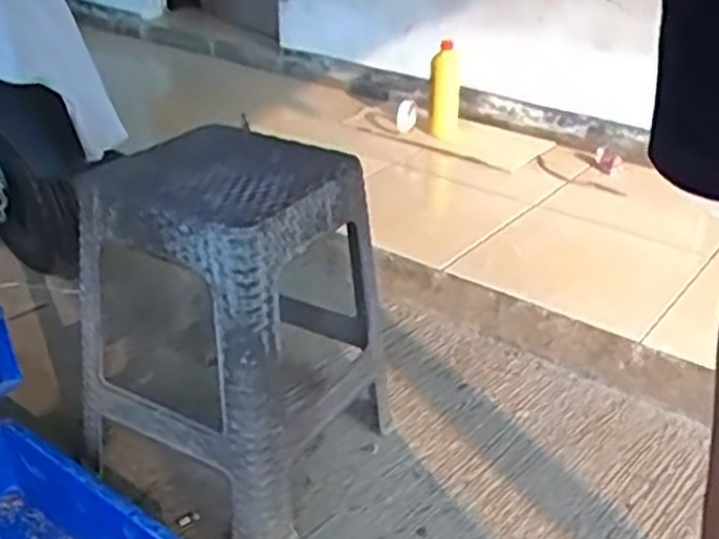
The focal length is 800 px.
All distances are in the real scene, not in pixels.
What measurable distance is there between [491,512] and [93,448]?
0.62 meters

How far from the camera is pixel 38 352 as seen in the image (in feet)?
4.87

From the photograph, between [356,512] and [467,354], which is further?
[467,354]

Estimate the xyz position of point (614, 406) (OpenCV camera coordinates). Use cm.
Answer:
(45.1, 24.2, 141.1)

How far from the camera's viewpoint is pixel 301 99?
100.24 inches

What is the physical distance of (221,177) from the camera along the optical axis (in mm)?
1035

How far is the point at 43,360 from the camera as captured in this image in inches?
57.78

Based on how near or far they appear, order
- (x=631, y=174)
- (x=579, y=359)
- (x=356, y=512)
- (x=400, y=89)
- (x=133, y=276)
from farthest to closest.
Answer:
(x=400, y=89) > (x=631, y=174) > (x=579, y=359) > (x=133, y=276) > (x=356, y=512)

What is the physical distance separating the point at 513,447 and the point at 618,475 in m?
0.17

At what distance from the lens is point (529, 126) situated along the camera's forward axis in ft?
7.55

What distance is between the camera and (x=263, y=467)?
102.9cm

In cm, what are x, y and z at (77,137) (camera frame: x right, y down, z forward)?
(-51.3, -23.9, 147.1)

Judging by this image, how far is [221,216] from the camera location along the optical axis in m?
0.94

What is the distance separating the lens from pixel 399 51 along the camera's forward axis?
2481mm

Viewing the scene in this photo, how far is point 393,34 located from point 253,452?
5.918 feet

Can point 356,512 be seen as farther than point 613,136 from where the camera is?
No

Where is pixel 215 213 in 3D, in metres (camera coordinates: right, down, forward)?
(-0.170, -0.066, 0.949)

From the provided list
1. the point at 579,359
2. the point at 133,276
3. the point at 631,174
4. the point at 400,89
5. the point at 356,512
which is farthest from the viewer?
the point at 400,89

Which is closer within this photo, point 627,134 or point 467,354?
point 467,354

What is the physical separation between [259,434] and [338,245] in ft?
2.52

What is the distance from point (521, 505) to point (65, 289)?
40.47 inches

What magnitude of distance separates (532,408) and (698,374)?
0.918ft

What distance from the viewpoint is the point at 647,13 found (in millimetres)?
1946
